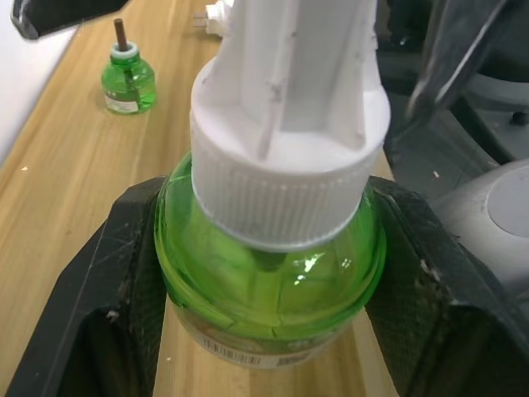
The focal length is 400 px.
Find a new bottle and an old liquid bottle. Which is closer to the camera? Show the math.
New bottle: pixel (267, 264), depth ≈ 6.2 cm
Old liquid bottle: pixel (126, 80), depth ≈ 31.6 cm
Depths: 6.2 < 31.6
Answer: new bottle
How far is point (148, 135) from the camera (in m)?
0.315
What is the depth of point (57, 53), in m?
0.376
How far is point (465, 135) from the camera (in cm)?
98.6
